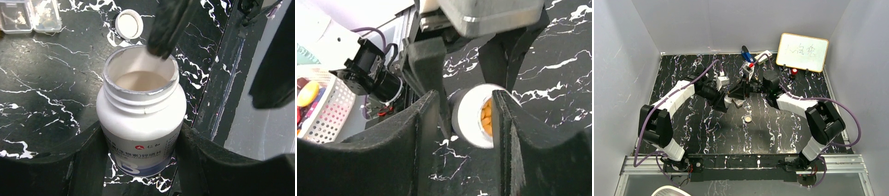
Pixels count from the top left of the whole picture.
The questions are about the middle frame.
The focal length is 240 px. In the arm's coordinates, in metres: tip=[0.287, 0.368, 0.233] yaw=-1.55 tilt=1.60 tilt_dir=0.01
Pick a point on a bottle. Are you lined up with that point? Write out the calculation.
Bottle: pixel (468, 123)
Where the gripper would land if lowered vertically: (548, 181)
Offset right in the picture ≈ -0.018 m
Offset up in the picture ≈ 0.002 m
Picture right, in the arm's axes = (cos(yaw), sin(yaw)) = (cos(-1.55), sin(-1.55)) = (0.021, -1.000)
Picture up, in the arm's axes = (-sin(yaw), cos(yaw)) = (1.000, 0.021)
Move = offset right × picture right + offset up × picture up = -0.018 × (0.021, -1.000) + 0.002 × (1.000, 0.021) = (0.002, 0.018) m
Target = tip + move = (0.287, 0.368) + (0.002, 0.018) = (0.289, 0.386) m
Distance to move = √(0.002² + 0.018²) = 0.018 m
Lined up (within 0.02 m)? 0.018 < 0.02, so yes
